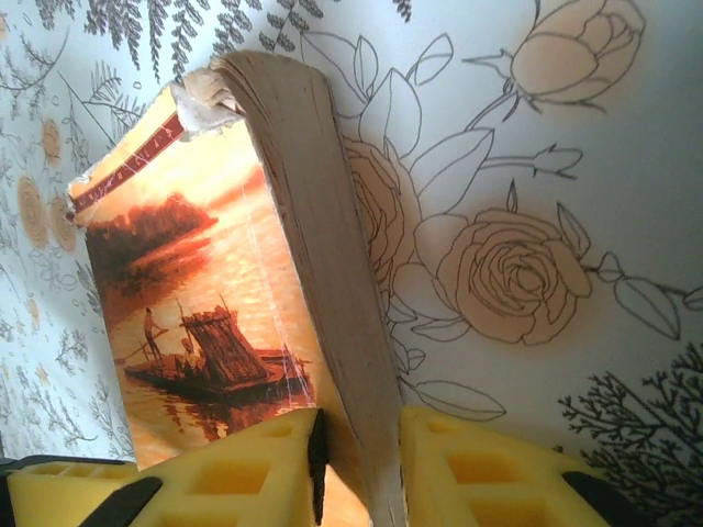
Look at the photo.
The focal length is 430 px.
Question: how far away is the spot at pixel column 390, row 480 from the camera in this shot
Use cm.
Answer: about 9.4 centimeters

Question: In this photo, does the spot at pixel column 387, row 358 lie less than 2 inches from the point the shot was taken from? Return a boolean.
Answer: false

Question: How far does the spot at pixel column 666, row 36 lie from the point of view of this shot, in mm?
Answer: about 61 millimeters

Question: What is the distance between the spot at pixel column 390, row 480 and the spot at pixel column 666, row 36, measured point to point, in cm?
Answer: about 9.5 centimeters

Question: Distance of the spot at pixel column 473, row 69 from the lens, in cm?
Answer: about 7.8 centimeters

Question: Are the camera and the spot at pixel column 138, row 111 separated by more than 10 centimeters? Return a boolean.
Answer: true

